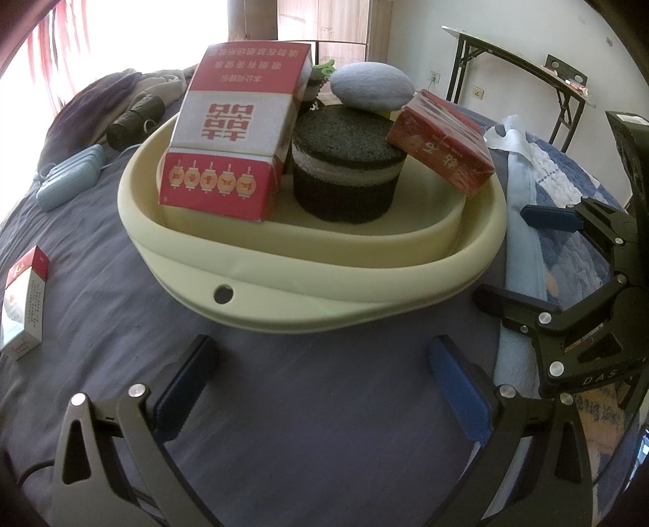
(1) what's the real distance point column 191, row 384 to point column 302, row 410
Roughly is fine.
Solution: About 0.05 m, straight-line.
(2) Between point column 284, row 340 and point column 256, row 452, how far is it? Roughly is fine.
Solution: My estimate is 0.06 m.
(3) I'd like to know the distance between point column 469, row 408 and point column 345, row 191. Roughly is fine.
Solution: Estimated: 0.11 m.
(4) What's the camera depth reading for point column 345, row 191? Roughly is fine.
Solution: About 0.11 m from the camera.
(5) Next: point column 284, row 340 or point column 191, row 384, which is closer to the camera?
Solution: That would be point column 191, row 384.
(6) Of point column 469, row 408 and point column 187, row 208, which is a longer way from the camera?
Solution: Point column 187, row 208 is further away.
